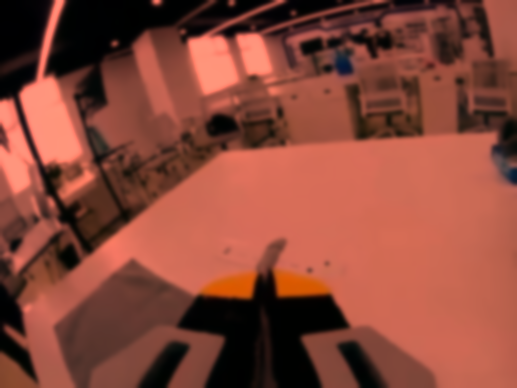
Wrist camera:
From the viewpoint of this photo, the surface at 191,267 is 1.7 feet away.
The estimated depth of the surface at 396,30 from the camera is 14.4 feet.
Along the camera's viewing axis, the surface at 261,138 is 11.5 feet out.
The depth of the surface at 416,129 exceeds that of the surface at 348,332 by 6.8 feet.
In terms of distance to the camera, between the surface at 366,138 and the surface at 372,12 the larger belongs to the surface at 372,12.
